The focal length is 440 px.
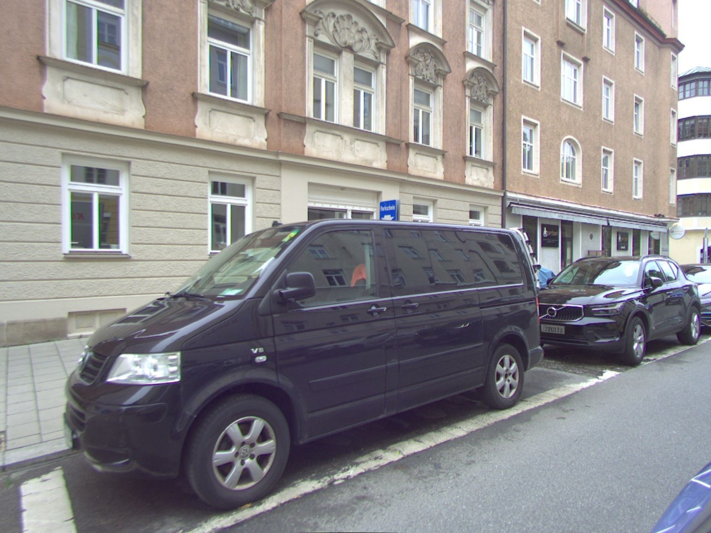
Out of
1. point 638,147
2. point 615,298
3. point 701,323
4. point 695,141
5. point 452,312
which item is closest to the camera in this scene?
point 452,312

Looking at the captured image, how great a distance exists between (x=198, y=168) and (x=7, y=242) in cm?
357

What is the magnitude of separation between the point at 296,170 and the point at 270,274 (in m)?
7.98

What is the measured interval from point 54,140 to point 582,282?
9456mm

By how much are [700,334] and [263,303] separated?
893 centimetres

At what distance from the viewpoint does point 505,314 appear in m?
4.65

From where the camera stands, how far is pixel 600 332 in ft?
21.1

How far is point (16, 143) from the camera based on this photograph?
290 inches

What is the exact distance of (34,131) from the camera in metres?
7.52

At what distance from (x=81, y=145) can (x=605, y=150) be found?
22037mm

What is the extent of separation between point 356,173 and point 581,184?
42.5 ft

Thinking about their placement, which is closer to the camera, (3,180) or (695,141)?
(3,180)

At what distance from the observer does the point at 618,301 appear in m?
6.53

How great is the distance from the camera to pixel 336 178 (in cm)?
1144

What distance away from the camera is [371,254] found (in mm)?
3738

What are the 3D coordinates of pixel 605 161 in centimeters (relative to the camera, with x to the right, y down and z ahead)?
(1216, -490, 2148)

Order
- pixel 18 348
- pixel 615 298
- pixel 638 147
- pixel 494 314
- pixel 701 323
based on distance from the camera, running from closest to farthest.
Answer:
1. pixel 494 314
2. pixel 615 298
3. pixel 18 348
4. pixel 701 323
5. pixel 638 147

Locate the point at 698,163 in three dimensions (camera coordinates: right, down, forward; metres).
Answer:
(28.96, -8.38, 37.40)

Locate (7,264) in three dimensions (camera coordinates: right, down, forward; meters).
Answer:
(-5.84, -0.03, 7.33)

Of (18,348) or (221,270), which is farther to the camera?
(18,348)

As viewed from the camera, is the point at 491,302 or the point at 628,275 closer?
the point at 491,302

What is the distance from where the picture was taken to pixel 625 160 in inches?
897

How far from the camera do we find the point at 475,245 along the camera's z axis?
4.39m
